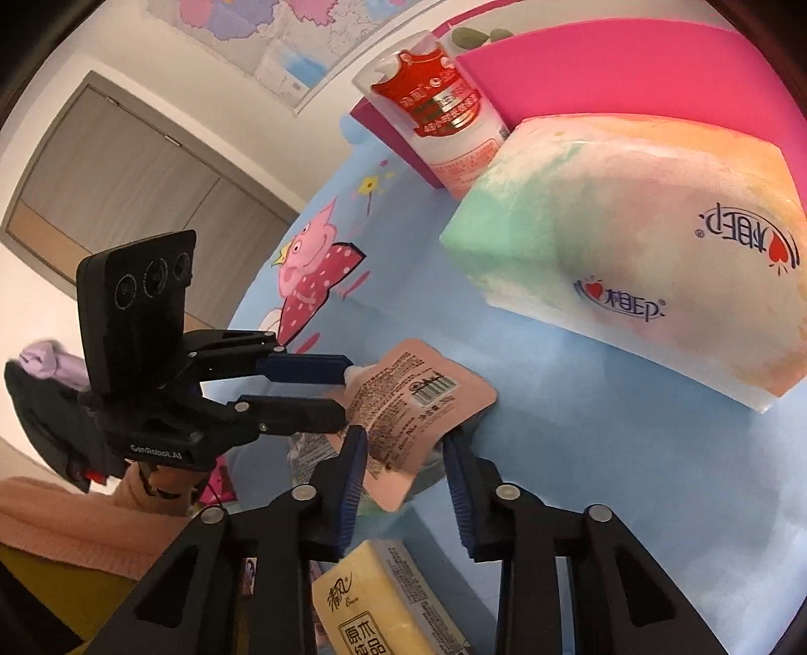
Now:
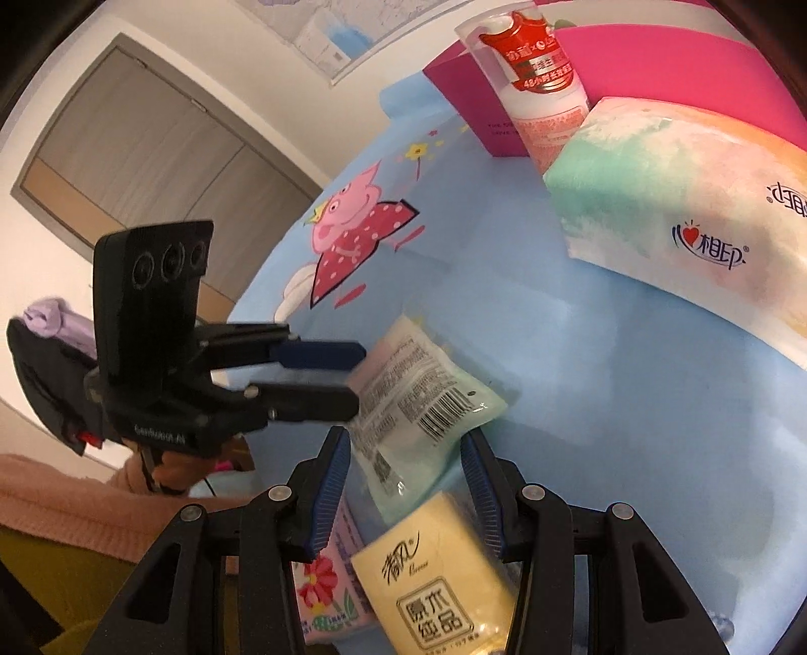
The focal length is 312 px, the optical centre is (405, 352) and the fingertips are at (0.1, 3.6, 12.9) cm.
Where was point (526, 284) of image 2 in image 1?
[451, 334]
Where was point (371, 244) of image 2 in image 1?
[324, 291]
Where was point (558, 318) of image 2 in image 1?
[482, 367]
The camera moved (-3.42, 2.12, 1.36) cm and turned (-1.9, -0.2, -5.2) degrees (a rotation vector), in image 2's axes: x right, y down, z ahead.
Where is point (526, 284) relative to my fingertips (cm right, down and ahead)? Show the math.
In image 1: (451, 334)
Lens distortion: too large to triangulate
Estimated depth ≈ 13.6 cm
Right of the camera ≈ 5.6 cm
Down from the camera ≈ -3.2 cm
From the fingertips = (right, down, depth) - fingertips = (5.6, -3.2, 13.6) - (0.1, 3.6, 12.9) = (5.5, -6.8, 0.7) cm
Between the fingers? no
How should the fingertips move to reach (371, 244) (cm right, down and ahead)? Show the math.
In image 1: (324, 291)
Lens distortion: small
With the camera's turn undone = (324, 291) rotated by (1.9, 0.2, 5.2) degrees = (331, 273)
Disparity in x = 331 - 371 = -40 px
Pixels from centre = 331 - 405 = -74 px
Depth = (focal length × move right - pixels from centre × move ahead) / disparity = (312 × (-3.42) - (-74) × 1.36) / (-40) = (-1067.04 - (-100.64)) / (-40) = -966.4 / (-40) = 24.2 cm
Right of the camera ≈ -2.7 cm
Down from the camera ≈ -8.8 cm
From the fingertips = (right, down, depth) - fingertips = (-2.7, -8.8, 24.2) - (0.1, 3.6, 12.9) = (-2.8, -12.4, 11.3) cm
Between the fingers? no
